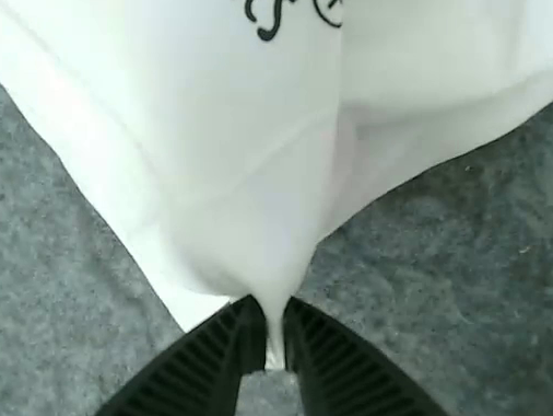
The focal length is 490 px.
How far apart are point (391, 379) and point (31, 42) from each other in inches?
5.34

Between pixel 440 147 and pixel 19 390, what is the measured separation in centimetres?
17.2

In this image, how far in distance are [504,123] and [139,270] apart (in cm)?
12.4

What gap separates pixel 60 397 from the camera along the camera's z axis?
184 mm

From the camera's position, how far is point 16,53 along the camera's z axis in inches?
5.92

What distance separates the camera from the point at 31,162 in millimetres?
164

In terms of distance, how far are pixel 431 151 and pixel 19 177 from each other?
0.131 m

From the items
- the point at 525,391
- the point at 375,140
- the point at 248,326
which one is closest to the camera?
the point at 248,326

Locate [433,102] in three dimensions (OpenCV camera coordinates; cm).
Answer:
(4.4, -2.9, 13.8)

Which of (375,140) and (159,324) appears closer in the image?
(375,140)

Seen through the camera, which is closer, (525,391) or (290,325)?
(290,325)

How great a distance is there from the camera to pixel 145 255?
162mm

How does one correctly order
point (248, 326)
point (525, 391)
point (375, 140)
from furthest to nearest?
1. point (525, 391)
2. point (375, 140)
3. point (248, 326)

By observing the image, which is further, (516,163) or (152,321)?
(152,321)

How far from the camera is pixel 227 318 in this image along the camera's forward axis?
0.378ft

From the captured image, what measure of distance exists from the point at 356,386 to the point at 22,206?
129 millimetres

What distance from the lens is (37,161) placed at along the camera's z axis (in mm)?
164

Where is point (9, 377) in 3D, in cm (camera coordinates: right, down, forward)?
(-9.8, 6.2, 18.4)

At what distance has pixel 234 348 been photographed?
0.351 ft

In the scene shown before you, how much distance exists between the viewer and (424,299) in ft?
0.524

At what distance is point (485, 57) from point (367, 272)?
72 mm

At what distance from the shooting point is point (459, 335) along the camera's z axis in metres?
0.161

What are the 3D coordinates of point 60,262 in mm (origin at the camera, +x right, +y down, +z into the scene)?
(-73, 18, 171)
